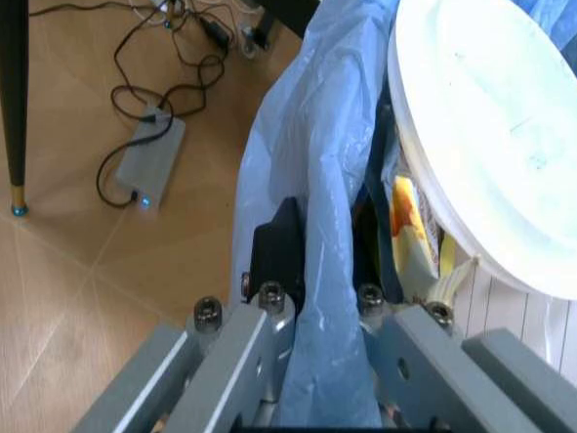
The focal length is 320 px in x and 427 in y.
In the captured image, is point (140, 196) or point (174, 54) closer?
point (140, 196)

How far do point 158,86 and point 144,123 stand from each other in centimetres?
17.2

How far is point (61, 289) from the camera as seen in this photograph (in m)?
0.771

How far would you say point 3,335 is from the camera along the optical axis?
2.258ft

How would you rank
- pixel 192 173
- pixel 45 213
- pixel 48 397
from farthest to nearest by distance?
pixel 192 173
pixel 45 213
pixel 48 397

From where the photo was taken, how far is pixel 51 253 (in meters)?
0.787

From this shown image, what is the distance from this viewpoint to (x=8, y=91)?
21.60 inches

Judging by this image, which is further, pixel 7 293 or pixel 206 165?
pixel 206 165

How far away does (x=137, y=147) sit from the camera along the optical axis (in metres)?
0.962

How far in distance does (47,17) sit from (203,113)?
54.9 cm

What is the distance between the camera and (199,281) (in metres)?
0.939

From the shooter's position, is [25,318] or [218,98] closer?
[25,318]

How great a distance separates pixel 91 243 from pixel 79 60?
498 mm

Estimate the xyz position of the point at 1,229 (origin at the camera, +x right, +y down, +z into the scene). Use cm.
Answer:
(-71.3, 2.4, 75.5)

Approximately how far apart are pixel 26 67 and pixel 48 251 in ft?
1.276

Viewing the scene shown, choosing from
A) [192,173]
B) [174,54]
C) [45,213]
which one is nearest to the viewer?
[45,213]

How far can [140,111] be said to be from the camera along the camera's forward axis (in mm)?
1047

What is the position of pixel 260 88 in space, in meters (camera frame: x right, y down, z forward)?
(-0.122, -0.409, 1.347)

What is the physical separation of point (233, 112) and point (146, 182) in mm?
430

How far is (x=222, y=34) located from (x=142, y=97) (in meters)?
0.436

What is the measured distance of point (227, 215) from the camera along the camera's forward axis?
1054 mm

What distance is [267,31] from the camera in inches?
50.69

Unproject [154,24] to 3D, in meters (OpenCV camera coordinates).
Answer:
(-0.522, -0.559, 1.211)
